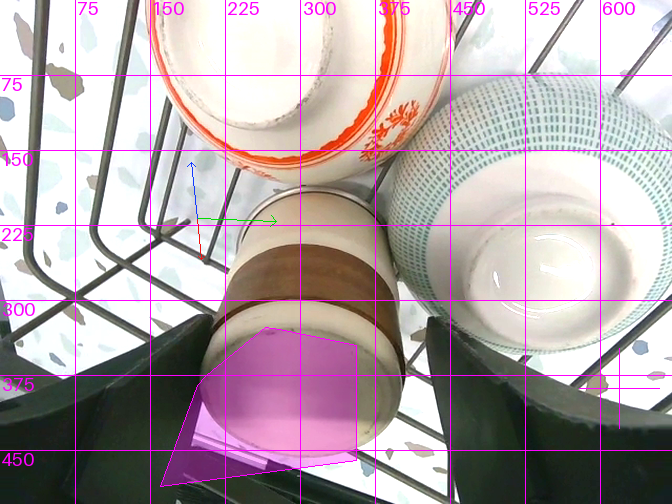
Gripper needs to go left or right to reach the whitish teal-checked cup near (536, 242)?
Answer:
Right
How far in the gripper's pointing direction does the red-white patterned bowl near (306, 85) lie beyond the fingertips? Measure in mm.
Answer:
26 mm
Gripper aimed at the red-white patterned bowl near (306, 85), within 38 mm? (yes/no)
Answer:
No
